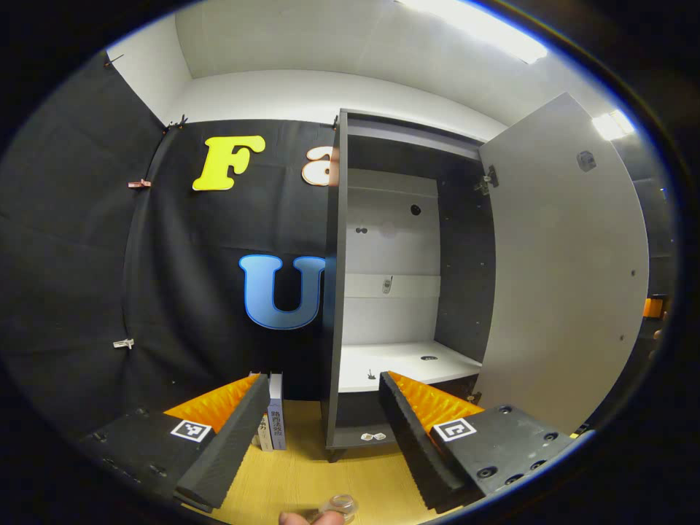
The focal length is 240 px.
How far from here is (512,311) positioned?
37.0 centimetres

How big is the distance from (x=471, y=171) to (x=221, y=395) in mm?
669

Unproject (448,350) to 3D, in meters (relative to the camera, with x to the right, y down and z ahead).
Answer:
(0.283, 0.274, 0.569)

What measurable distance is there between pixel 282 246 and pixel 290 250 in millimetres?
33

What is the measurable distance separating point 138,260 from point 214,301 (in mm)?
360

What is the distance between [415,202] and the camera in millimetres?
695

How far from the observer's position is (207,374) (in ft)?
2.177

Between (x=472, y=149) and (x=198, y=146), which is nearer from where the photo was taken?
(x=472, y=149)

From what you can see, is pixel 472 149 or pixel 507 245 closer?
pixel 507 245

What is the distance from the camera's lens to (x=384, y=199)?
67.5 cm

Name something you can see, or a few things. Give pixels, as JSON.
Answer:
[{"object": "desk", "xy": [310, 475]}]

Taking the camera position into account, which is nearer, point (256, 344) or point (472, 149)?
point (472, 149)

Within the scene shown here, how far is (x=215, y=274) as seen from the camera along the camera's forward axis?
0.702 metres

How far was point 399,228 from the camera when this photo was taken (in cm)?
67.9

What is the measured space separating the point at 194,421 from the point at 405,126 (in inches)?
23.32

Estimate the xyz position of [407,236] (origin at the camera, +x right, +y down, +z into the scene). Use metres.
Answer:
(0.173, -0.088, 0.681)

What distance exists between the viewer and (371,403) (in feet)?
1.875

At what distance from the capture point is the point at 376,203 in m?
0.670
